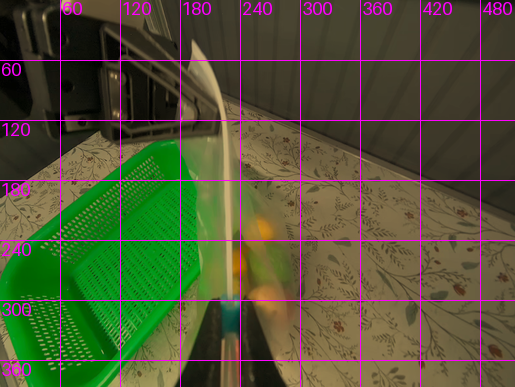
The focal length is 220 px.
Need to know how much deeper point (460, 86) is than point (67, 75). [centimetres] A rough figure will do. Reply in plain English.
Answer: Point (460, 86) sits 29 centimetres further back.
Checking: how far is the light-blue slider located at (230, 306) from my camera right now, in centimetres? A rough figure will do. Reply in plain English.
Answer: Depth: 9 centimetres.
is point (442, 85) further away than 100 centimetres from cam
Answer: No
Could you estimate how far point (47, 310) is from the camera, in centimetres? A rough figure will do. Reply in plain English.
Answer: Somewhere near 31 centimetres.
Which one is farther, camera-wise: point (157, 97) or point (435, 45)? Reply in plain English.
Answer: The more distant is point (435, 45).
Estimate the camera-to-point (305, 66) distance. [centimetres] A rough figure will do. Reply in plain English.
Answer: I'd say 52 centimetres.
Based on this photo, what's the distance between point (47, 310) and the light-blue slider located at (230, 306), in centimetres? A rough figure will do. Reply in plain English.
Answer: They're about 41 centimetres apart.
